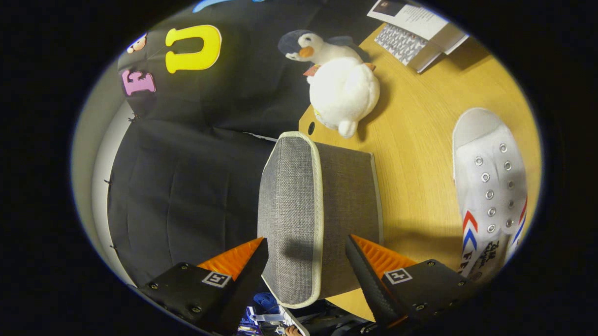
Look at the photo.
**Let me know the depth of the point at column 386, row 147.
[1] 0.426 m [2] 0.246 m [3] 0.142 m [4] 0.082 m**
[2]

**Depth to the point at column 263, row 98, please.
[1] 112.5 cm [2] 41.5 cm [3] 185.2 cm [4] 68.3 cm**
[4]

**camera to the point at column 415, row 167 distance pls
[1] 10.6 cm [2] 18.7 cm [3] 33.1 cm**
[2]

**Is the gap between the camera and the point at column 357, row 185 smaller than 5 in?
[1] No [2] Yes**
[1]

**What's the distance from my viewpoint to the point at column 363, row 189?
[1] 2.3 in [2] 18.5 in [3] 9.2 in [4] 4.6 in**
[3]

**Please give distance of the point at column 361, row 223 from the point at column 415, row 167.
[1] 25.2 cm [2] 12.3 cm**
[2]

